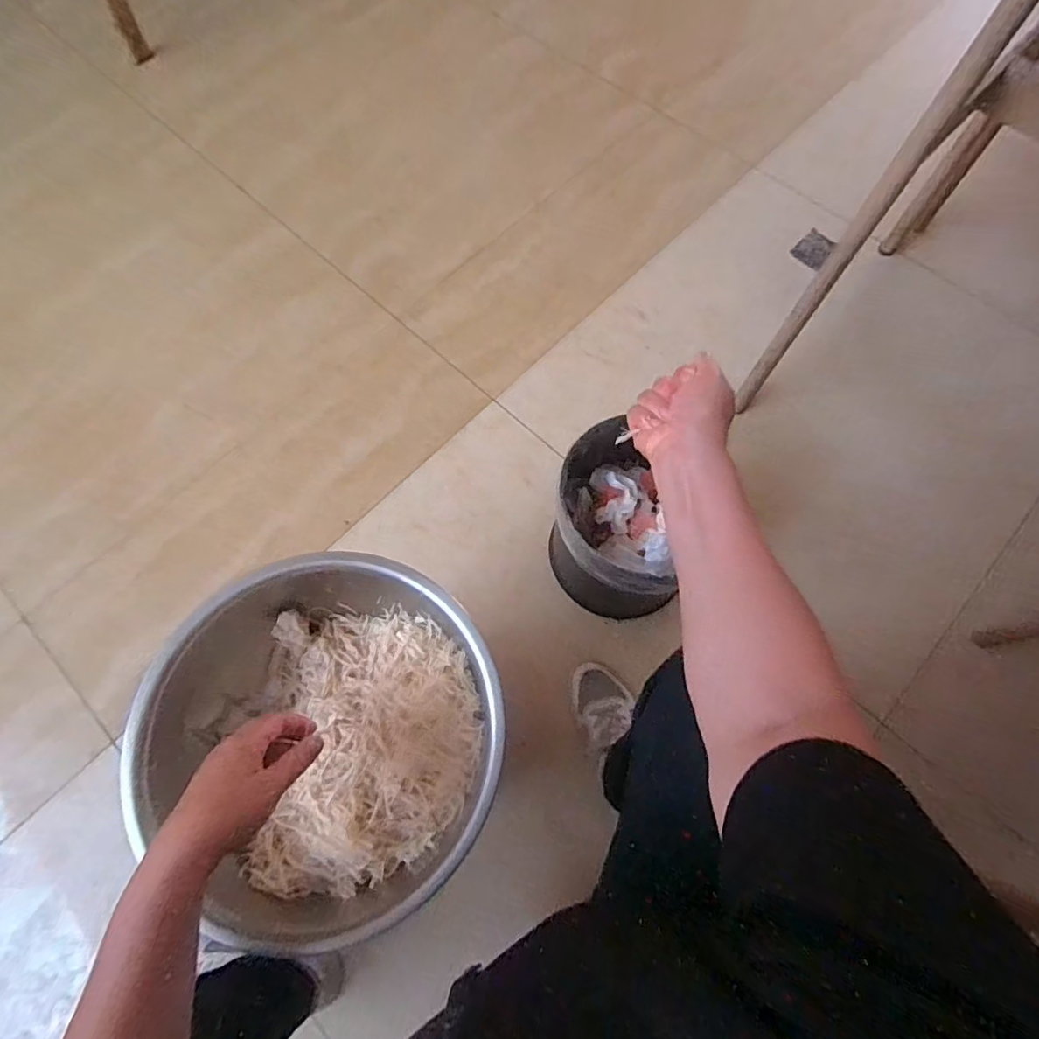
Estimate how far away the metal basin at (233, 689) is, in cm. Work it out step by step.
Edge pixels: (306, 554), (306, 957)
Physical size: about 40.6 cm
Apparent size = 957 - 554 = 403 px
Focal length: about 550 px
Depth = focal length * physical size / apparent size = 550 * 40.6 / 403 = 55.4 cm
